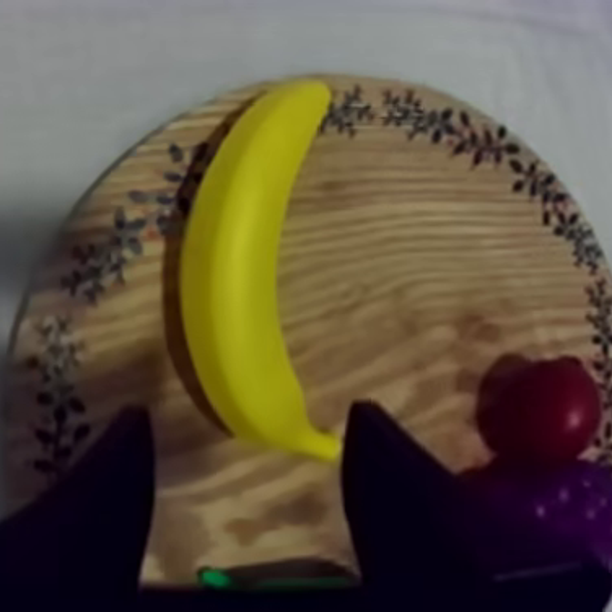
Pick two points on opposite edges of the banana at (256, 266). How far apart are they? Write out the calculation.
Real size: about 13.0 cm
Opposite edges: (252, 106), (262, 441)
Size in the image = sqrt((262 - 252)^2 + (441 - 106)^2) = 335 px
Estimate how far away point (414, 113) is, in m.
0.283
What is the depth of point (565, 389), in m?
0.260
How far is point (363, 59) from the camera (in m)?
0.294
